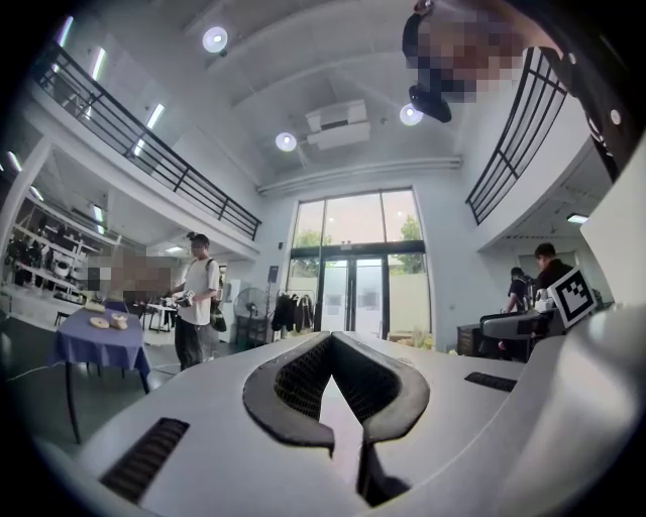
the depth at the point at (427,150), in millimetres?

about 3455 mm

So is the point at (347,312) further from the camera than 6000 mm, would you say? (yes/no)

no

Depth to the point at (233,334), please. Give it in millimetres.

about 3098 mm

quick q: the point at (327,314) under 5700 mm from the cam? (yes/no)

yes

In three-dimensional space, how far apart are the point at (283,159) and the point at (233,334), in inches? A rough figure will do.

about 211 in

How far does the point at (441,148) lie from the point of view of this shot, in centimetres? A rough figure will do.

about 329 cm

